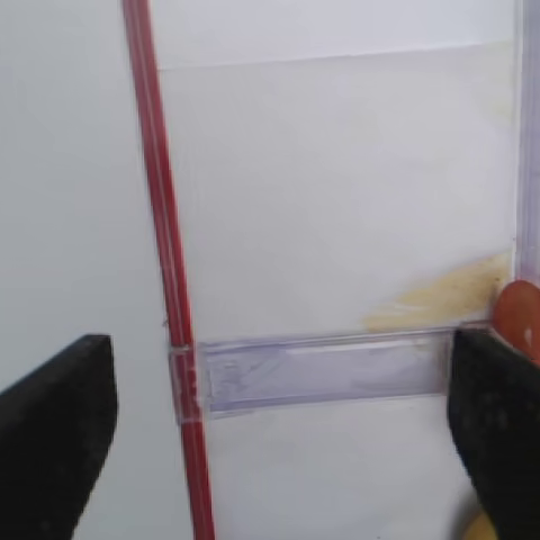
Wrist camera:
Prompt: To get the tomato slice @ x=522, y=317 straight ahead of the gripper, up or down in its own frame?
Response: Shift down.

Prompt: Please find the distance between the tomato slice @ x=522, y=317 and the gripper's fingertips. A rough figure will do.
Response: The gap is 15 cm.

